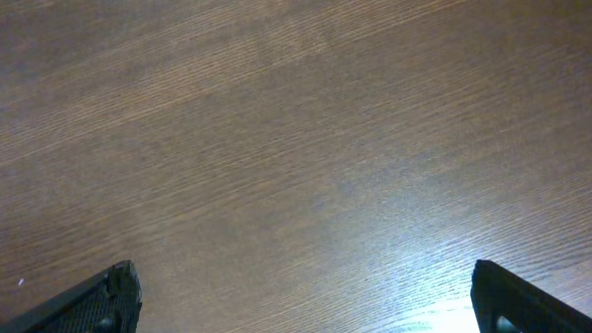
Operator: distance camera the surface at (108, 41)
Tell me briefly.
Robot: The estimated depth of the surface at (108, 41) from the camera is 277 mm.
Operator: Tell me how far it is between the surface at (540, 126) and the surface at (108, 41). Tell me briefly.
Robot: The distance separating the surface at (540, 126) and the surface at (108, 41) is roughly 401 mm.
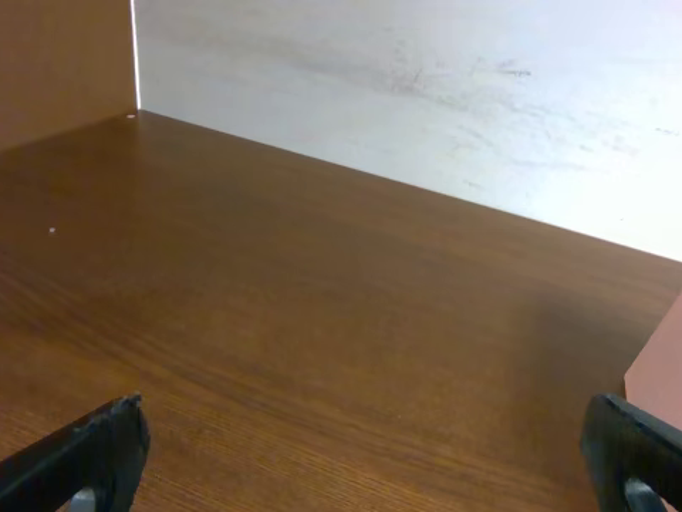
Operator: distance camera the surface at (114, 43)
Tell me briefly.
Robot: The estimated depth of the surface at (114, 43) from the camera is 653 mm.
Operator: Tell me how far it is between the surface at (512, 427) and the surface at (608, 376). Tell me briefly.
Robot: The distance separating the surface at (512, 427) and the surface at (608, 376) is roughly 117 mm.
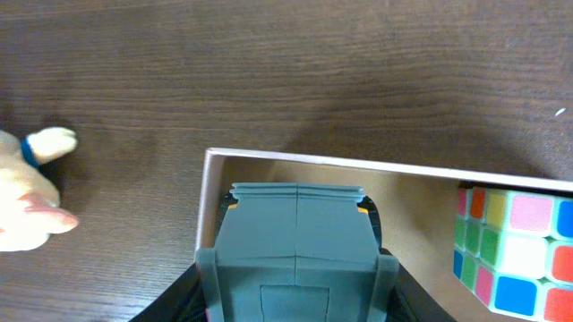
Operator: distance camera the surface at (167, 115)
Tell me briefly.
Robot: The estimated depth of the surface at (167, 115) from the camera is 238 mm.
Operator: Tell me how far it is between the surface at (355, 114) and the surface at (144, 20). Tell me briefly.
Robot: The distance separating the surface at (355, 114) and the surface at (144, 20) is roughly 195 mm.
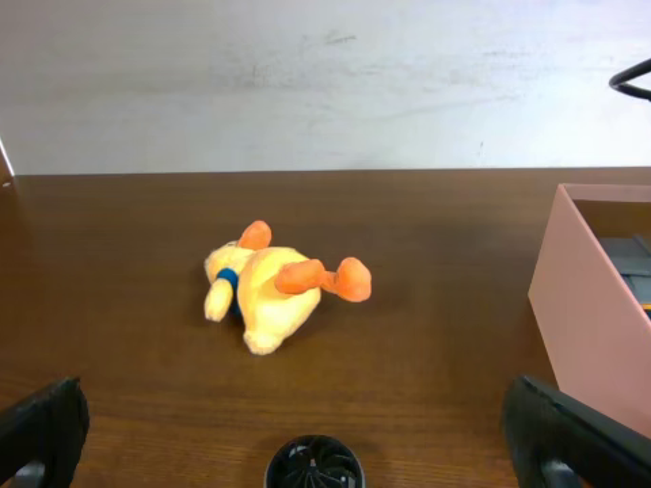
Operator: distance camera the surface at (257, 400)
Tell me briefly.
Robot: The estimated depth of the surface at (257, 400) from the camera is 295 mm.
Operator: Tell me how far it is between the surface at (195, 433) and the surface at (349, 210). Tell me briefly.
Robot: The distance separating the surface at (195, 433) and the surface at (349, 210) is roughly 312 mm.
